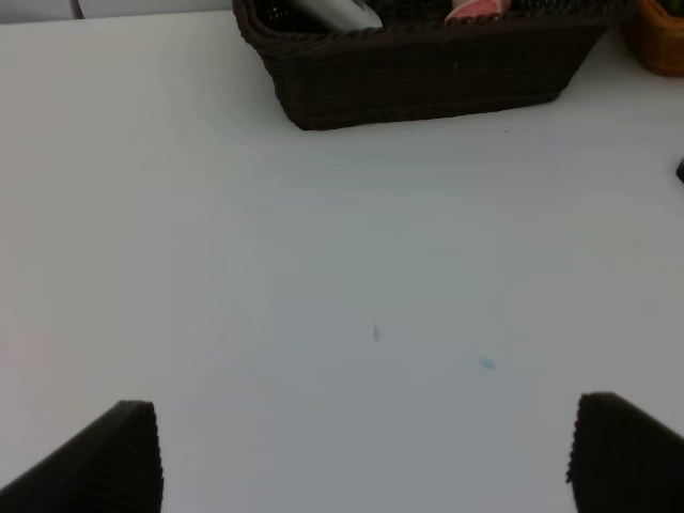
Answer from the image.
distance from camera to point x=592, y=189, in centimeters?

Approx. 51.2 cm.

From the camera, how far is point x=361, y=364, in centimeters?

Approx. 41.7 cm.

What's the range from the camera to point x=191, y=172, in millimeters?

Approx. 511 mm.

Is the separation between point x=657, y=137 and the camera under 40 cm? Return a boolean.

False

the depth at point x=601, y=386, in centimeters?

Approx. 41.3 cm.

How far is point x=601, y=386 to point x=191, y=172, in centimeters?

Approx. 33.4 cm.

